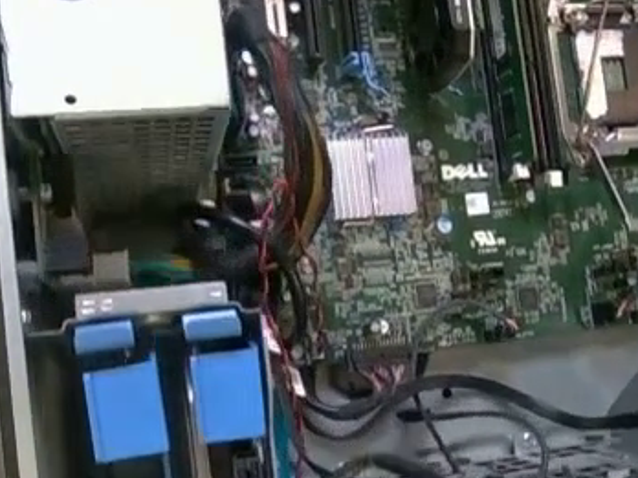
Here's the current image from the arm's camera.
Operator: Distance of the surface at (437, 83) from the lens?
[A] 18 cm
[B] 72 cm
[C] 145 cm
[D] 36 cm
Robot: D
Operator: Compute the depth of the surface at (488, 381) in camera coordinates.
[A] 81 cm
[B] 38 cm
[C] 170 cm
Robot: B
Operator: From this vantage point, how far off is the surface at (208, 196)?
[A] 33 cm
[B] 53 cm
Robot: A
Operator: What's the distance from my viewpoint to the surface at (352, 394)?
[A] 17 cm
[B] 8 cm
[C] 36 cm
[D] 4 cm
Robot: C
